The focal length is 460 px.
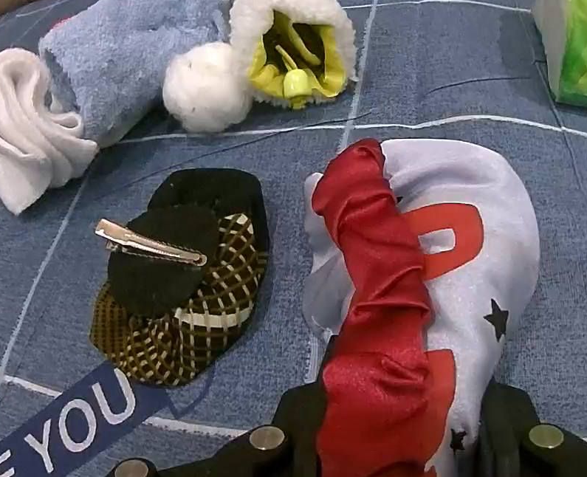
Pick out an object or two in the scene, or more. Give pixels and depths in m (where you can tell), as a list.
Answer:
- white sock (30, 134)
- black checked hair clip (178, 281): 0.150 m
- rolled blue towel (134, 45)
- red-and-white satin scrunchie (414, 296)

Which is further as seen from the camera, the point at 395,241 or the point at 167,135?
the point at 167,135

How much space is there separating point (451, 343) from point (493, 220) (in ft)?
0.131

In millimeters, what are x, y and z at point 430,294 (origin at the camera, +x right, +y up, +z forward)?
(30, -13, 96)

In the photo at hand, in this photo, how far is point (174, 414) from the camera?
0.143 metres

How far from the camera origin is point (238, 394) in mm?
142

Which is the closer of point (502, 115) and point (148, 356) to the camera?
point (148, 356)

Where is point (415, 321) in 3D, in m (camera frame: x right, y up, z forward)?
(0.024, -0.017, 0.089)

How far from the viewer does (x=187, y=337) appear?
14.6 centimetres

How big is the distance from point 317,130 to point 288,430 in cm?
15.6

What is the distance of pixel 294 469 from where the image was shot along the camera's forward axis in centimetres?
7.3

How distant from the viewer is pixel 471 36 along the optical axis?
24.0 cm

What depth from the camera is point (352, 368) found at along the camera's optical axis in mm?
83

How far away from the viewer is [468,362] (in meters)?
0.084

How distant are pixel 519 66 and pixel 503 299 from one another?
0.584ft

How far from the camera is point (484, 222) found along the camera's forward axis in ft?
0.357

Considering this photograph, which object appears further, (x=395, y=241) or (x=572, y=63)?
(x=572, y=63)

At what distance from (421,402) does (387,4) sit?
0.281 m
